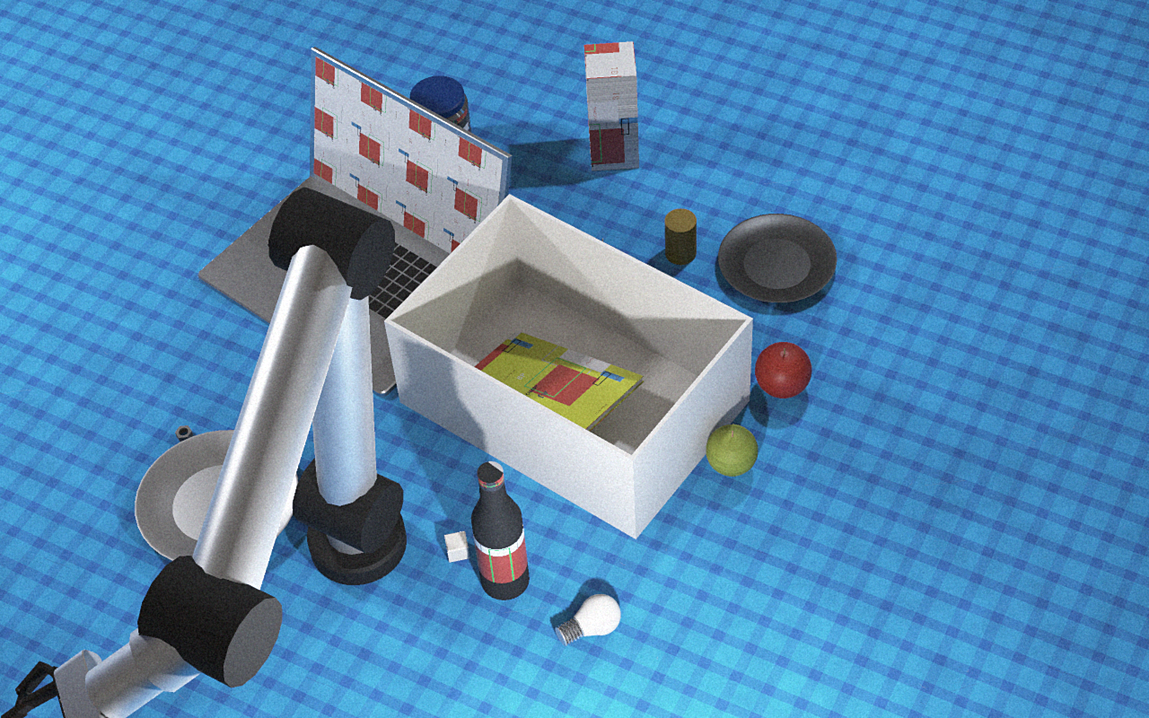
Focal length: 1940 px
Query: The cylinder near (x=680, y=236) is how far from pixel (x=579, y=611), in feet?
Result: About 1.9 feet
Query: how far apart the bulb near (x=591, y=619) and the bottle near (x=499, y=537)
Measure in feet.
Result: About 0.5 feet
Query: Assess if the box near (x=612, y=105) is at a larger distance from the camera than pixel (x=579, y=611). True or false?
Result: True
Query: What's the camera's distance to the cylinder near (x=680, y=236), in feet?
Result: About 8.7 feet
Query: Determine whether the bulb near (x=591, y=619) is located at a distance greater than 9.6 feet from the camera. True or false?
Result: False
